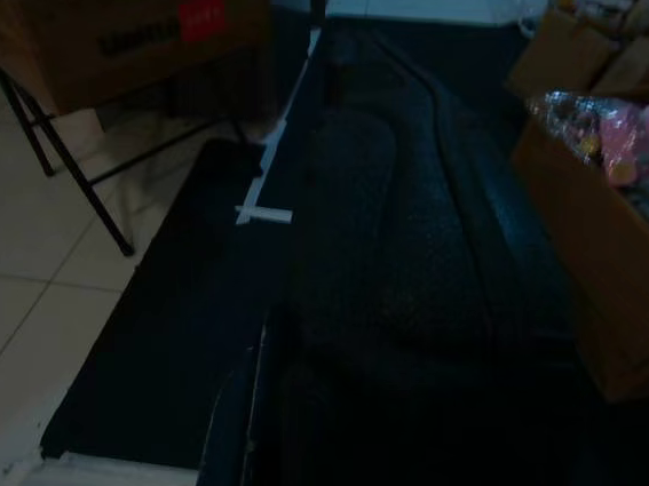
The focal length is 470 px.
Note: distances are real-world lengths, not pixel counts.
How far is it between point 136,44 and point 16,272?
1.996 feet

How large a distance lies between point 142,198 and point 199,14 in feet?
1.701

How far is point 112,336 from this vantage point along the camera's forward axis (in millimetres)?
884

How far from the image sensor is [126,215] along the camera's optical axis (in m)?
1.114

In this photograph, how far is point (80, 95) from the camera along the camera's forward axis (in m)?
0.722

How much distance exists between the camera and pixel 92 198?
0.956 meters

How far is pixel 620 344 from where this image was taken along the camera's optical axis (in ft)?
2.368

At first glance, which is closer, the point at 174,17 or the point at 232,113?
the point at 174,17

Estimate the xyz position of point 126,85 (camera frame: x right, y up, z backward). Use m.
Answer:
(-0.331, 0.265, -0.767)

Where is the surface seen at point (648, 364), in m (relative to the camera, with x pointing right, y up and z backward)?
(0.478, -0.179, -0.693)

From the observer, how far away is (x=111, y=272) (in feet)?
3.286

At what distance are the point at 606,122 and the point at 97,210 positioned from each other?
959 millimetres

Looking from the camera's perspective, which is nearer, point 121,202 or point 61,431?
point 61,431

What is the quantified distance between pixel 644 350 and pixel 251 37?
2.802 feet

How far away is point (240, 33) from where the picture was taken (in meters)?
0.876

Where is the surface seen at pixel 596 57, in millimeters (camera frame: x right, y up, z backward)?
(659, 449, -1125)

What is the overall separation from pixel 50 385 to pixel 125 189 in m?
0.525

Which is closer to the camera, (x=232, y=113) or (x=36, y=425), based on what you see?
(x=36, y=425)

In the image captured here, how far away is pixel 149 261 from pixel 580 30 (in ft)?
3.884

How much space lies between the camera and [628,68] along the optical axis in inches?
41.84

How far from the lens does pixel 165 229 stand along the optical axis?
3.529 ft
